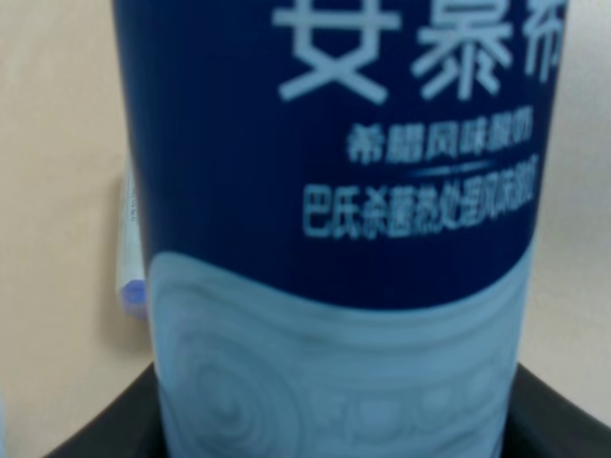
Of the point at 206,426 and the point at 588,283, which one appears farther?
the point at 588,283

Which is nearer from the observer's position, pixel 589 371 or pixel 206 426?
pixel 206 426

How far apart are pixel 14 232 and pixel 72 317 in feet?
0.25

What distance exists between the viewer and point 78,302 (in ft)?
1.23

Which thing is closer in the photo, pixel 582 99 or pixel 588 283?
pixel 588 283

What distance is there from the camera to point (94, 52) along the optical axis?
446 mm

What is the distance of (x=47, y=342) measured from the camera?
0.37 meters

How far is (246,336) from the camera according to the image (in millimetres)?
68

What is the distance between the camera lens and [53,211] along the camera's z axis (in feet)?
1.31

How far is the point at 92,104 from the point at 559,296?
346mm

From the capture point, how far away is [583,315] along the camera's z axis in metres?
0.36

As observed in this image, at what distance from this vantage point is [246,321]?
2.66 inches

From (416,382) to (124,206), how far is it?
30.8 cm

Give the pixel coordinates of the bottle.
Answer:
(334, 191)

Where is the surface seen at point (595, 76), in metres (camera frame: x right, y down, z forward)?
(0.204, -0.109, 0.417)

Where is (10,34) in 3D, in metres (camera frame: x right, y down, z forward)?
(-0.232, -0.152, 0.456)

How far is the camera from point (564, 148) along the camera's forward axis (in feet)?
1.31

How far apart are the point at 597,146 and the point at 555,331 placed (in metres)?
0.13
